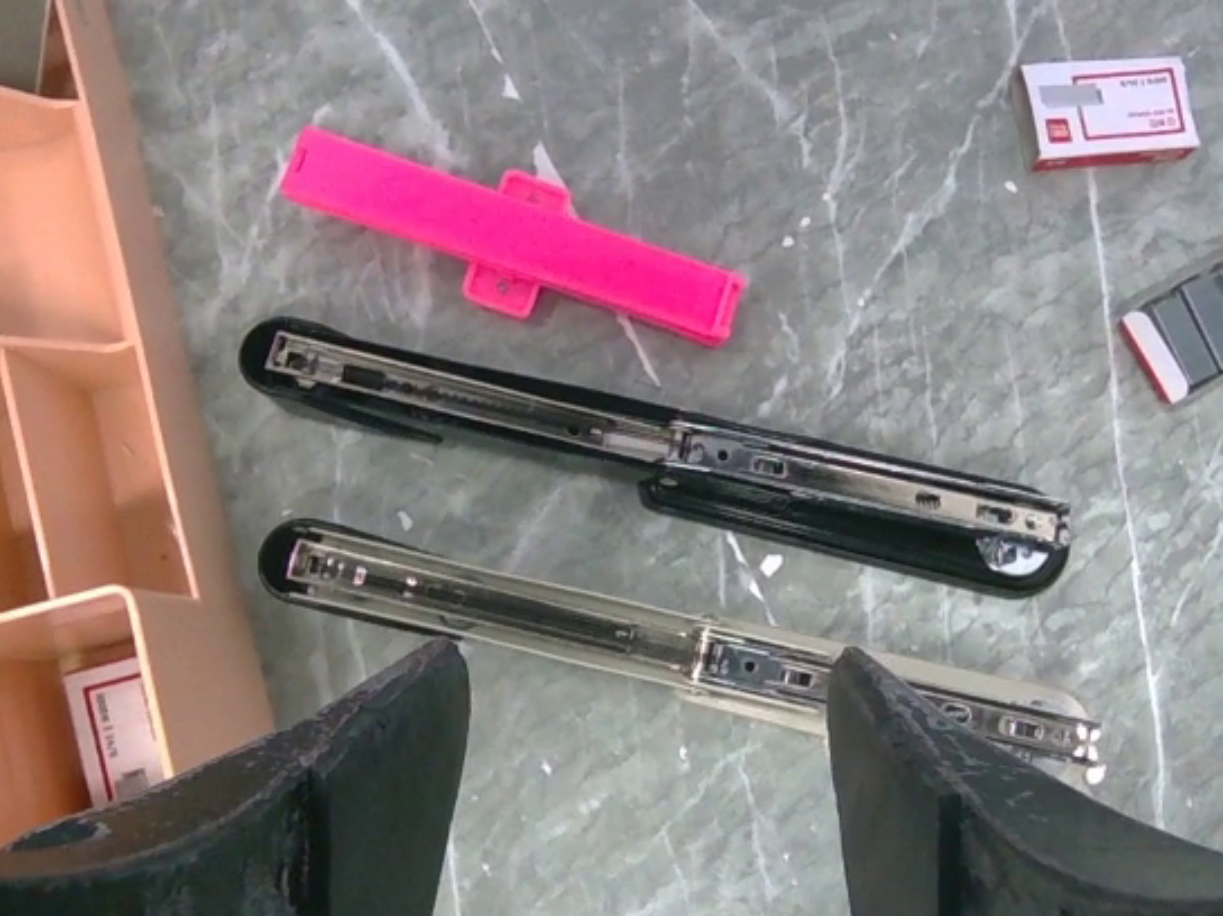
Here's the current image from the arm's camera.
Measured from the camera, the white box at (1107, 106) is 0.373 m away.
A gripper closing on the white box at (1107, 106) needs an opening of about 0.042 m.
